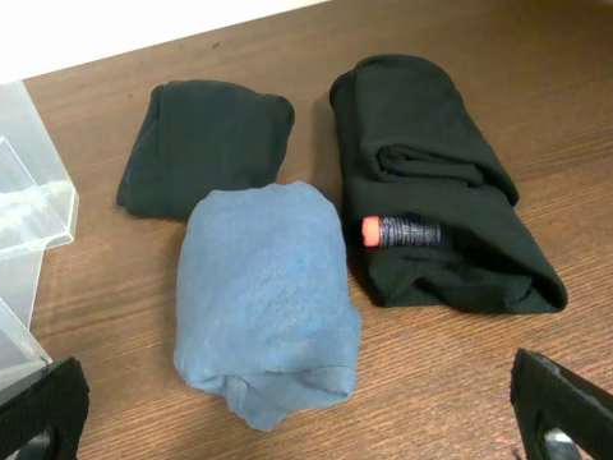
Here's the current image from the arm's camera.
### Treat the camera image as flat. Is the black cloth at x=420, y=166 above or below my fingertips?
In the camera image, the black cloth at x=420, y=166 is above the fingertips.

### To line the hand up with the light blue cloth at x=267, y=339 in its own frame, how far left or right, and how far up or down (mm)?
Go 7 millimetres left and 49 millimetres down.

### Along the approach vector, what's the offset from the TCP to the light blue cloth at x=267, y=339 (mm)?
About 74 millimetres along the axis.

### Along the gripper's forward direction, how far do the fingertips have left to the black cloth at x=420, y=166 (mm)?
Around 180 millimetres forward.

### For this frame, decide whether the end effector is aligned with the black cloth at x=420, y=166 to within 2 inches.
no

